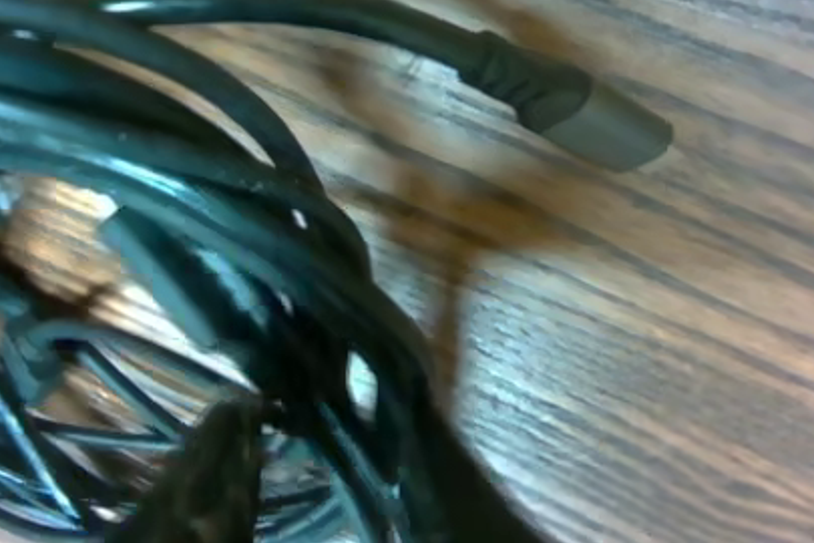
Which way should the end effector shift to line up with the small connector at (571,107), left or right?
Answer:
right
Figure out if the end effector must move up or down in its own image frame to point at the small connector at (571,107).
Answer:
up
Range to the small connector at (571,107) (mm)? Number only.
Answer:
103
